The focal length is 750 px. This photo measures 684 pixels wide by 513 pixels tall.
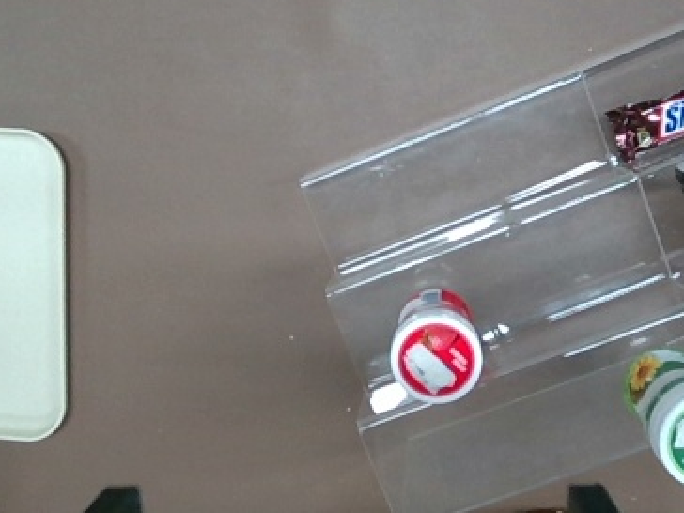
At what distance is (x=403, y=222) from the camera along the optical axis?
577 millimetres

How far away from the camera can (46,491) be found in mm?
662

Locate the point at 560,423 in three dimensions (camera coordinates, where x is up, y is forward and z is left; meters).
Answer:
(-0.117, 0.510, -0.152)

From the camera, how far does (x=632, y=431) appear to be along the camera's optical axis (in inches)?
19.39

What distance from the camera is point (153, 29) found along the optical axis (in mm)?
583

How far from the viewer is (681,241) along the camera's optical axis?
54.9cm

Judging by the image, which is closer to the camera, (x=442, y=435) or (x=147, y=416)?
(x=442, y=435)

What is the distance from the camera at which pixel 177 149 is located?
0.596m

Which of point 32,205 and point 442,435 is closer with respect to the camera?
point 442,435

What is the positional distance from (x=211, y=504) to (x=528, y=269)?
0.327 metres

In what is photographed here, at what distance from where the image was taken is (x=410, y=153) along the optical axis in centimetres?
56.5

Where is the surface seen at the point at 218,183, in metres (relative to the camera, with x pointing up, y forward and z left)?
(0.058, 0.595, 0.096)

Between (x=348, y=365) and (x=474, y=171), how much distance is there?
185 mm

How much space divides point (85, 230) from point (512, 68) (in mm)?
359

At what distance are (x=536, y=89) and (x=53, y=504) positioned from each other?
525 millimetres

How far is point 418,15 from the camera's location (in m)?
0.551

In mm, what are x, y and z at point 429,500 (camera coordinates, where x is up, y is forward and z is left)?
(-167, 511, -60)

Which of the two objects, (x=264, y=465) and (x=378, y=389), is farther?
(x=264, y=465)

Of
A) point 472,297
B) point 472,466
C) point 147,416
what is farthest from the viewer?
point 147,416

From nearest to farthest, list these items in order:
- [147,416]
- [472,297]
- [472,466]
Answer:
[472,466], [472,297], [147,416]

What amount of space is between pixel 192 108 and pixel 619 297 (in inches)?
14.24

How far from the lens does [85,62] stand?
59.6 centimetres

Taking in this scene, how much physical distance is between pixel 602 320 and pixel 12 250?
473 mm
